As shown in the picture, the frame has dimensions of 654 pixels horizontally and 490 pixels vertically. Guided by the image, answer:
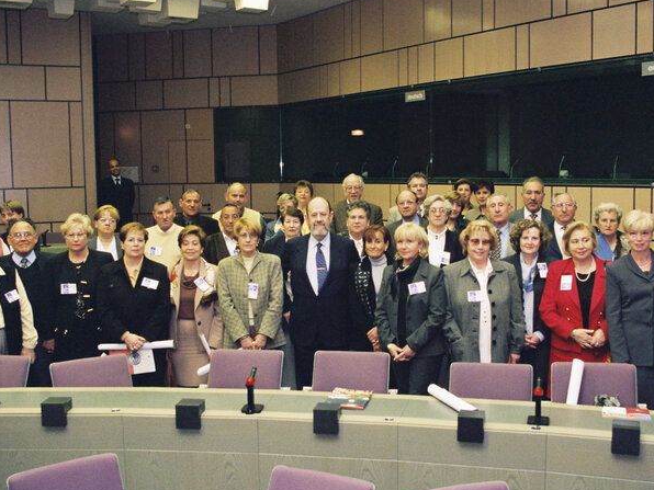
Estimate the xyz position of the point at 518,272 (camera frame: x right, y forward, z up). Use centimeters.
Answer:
(119, 440, -17)

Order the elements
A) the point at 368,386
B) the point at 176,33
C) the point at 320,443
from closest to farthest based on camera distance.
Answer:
the point at 320,443 < the point at 368,386 < the point at 176,33

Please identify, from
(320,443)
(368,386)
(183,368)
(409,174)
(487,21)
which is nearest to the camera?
(320,443)

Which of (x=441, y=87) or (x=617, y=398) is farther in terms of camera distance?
(x=441, y=87)

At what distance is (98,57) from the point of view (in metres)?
12.4

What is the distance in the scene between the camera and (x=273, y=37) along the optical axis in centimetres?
1176

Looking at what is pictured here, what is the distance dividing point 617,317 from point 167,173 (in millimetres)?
9645

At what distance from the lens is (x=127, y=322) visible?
14.5ft

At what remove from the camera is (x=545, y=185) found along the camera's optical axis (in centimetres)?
746

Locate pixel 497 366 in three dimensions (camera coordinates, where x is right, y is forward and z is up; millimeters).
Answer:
(833, 3479, -594)

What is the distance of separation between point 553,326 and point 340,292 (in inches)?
51.9

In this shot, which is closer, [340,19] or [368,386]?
[368,386]

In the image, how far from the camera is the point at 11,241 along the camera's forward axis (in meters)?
4.61

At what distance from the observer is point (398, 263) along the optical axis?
427 centimetres

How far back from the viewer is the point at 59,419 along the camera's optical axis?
3.14m

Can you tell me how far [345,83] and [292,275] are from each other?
6.26 m

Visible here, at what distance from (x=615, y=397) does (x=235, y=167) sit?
9483 millimetres

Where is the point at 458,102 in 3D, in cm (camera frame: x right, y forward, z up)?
(158, 854, 171)

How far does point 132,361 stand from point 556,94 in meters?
5.16

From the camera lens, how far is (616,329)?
3859 mm

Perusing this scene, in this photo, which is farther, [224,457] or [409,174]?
[409,174]

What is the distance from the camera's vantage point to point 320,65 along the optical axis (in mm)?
10769

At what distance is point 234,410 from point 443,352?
144cm
